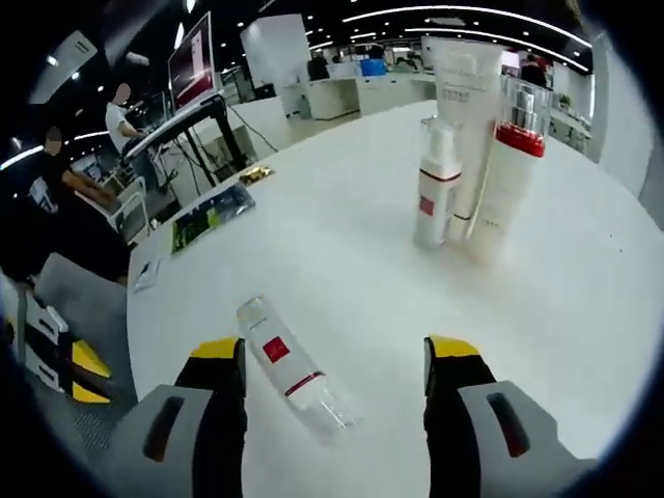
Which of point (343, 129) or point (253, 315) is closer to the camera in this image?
point (253, 315)

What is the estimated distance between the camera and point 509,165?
10.7 centimetres

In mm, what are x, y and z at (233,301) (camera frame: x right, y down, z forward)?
(-99, 56, 196)

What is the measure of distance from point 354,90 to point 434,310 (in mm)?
3959

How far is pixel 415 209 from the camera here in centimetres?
24.5

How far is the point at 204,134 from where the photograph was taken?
1400 millimetres

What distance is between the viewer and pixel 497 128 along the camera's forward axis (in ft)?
0.338

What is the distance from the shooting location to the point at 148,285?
23.2cm

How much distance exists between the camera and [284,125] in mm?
1762

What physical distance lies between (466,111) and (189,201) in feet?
6.170

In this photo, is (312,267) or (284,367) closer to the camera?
(284,367)

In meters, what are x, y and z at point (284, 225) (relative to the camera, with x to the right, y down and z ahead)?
(-0.060, -0.024, 0.264)

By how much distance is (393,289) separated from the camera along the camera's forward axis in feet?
0.584

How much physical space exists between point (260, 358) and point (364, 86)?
299.5cm

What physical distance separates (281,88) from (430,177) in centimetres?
452.9

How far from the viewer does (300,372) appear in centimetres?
11.7

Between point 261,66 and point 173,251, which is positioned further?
point 261,66
